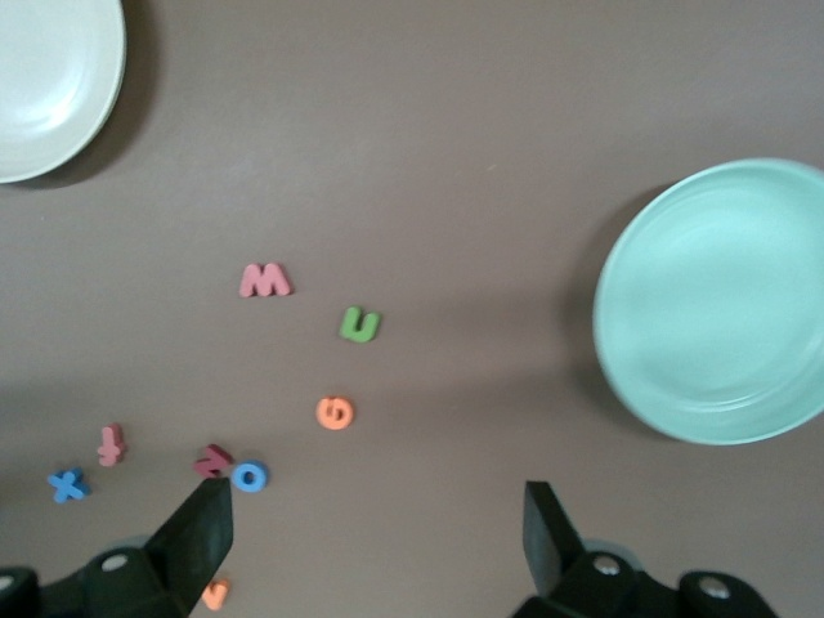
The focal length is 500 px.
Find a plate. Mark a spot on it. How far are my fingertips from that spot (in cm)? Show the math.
Where the fingertips would meet: pixel (382, 492), depth ≈ 16.4 cm
Plate: pixel (708, 318), depth ≈ 36.2 cm
Forward = object depth − fingertip depth = 36.2 − 16.4 = 19.8 cm
Right of the fingertips ≈ 22.6 cm
Down from the fingertips ≈ -5.4 cm
Straight-line distance = √(forward² + right² + down²) = √(19.8² + 22.6² + (-5.4)²) = 30.5 cm
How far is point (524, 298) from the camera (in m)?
0.367
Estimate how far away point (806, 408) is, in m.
0.357
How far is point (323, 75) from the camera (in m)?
0.342
